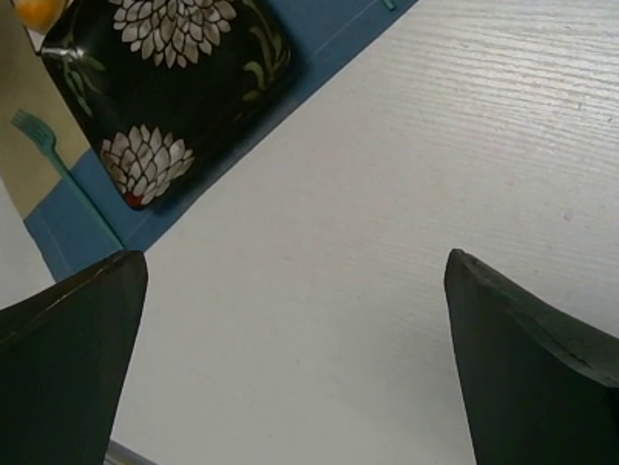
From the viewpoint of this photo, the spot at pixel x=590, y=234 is 36 centimetres away.
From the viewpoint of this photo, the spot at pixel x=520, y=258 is 38 centimetres away.
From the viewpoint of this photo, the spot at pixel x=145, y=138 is 50 centimetres away.
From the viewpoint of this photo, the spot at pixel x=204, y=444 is 51 centimetres away.
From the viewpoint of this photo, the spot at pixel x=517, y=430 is 10 centimetres away.
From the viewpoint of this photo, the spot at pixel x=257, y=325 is 48 centimetres away.
